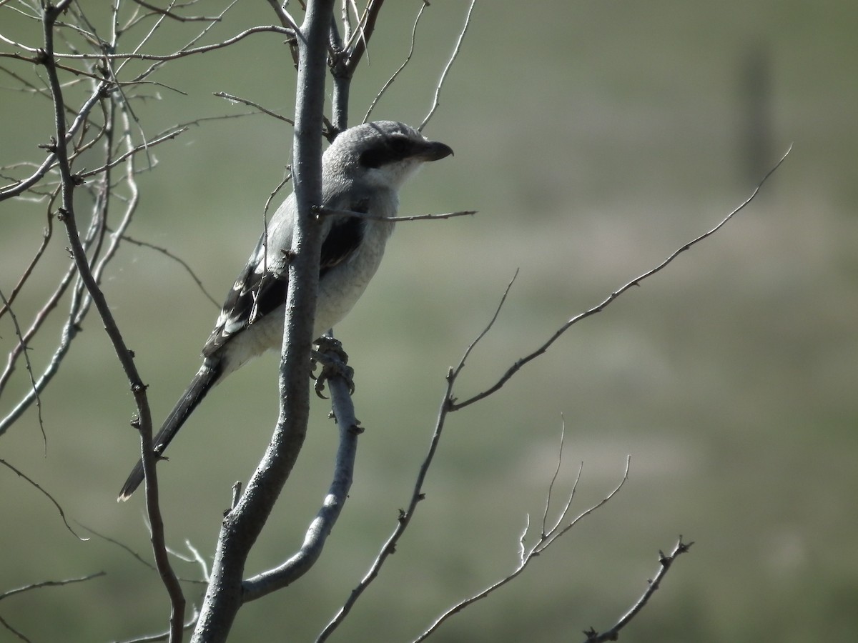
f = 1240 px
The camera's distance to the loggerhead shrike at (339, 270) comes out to 50.8 cm.
